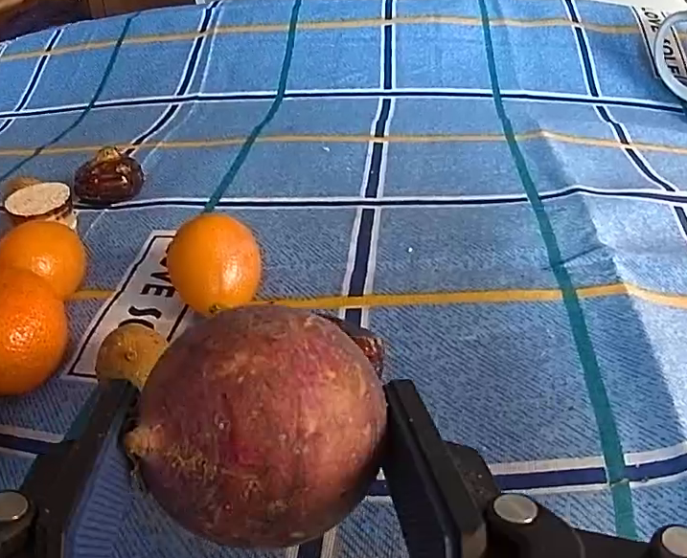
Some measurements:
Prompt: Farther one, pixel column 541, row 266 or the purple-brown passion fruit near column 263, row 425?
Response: pixel column 541, row 266

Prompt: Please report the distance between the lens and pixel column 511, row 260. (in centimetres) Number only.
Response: 22.7

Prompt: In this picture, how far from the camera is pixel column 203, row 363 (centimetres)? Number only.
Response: 9.8

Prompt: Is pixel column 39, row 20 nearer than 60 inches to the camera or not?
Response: No.

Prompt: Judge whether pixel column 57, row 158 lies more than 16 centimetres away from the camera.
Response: Yes.

